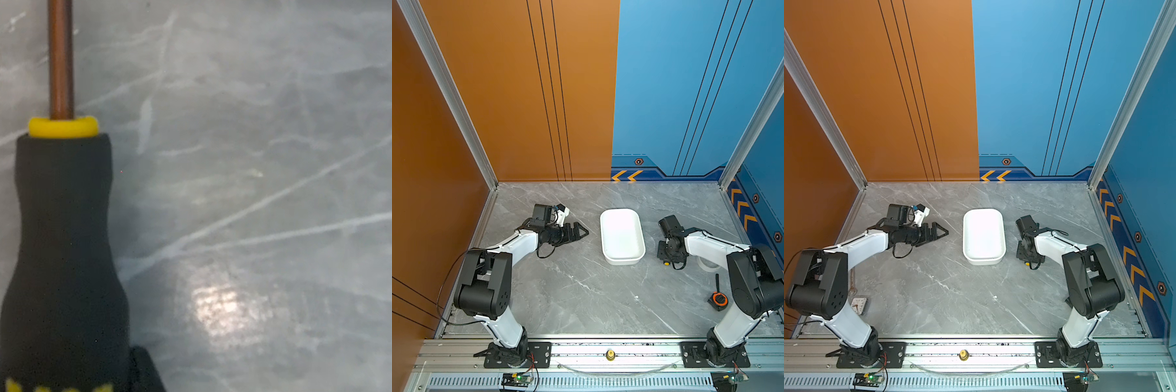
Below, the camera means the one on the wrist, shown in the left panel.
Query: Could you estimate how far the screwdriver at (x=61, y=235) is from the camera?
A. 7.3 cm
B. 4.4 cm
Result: A
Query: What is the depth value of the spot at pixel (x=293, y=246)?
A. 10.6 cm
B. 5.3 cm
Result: A
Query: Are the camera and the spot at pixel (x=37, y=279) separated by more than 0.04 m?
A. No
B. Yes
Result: B
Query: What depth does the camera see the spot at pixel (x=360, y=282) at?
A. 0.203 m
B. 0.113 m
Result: B
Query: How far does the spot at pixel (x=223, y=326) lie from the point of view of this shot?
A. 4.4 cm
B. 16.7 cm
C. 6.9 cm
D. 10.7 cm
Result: D
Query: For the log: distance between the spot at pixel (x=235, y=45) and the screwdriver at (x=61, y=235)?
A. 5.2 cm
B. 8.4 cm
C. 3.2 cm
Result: A
